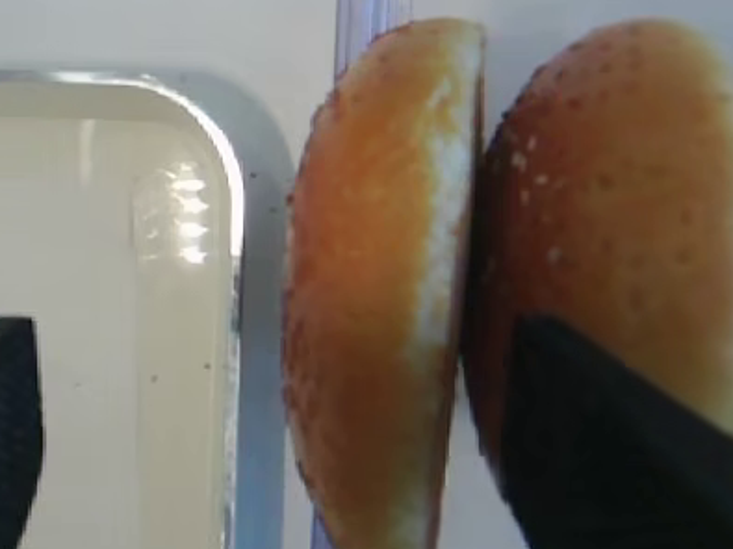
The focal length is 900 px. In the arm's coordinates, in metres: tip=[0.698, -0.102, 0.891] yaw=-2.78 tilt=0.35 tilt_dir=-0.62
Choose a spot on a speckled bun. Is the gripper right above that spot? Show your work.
Speckled bun: pixel (631, 221)
Where the gripper would land: (283, 358)
Error right in the image ≈ 0.047 m
Error up in the image ≈ 0.021 m
Image right, in the arm's axes = (cos(yaw), sin(yaw)) = (cos(-2.78), sin(-2.78)) = (-0.935, -0.354)
Image up, in the arm's axes = (-sin(yaw), cos(yaw)) = (0.354, -0.935)
Move = error right × image right + error up × image up = 0.047 × (-0.935, -0.354) + 0.021 × (0.354, -0.935) = (-0.037, -0.036) m
New position = tip + move = (0.698, -0.102) + (-0.037, -0.036) = (0.661, -0.138) m
Length of the move = √((-0.037)² + (-0.036)²) = 0.052 m
Lined up (within 0.02 m)? 0.052 ≥ 0.02, so no
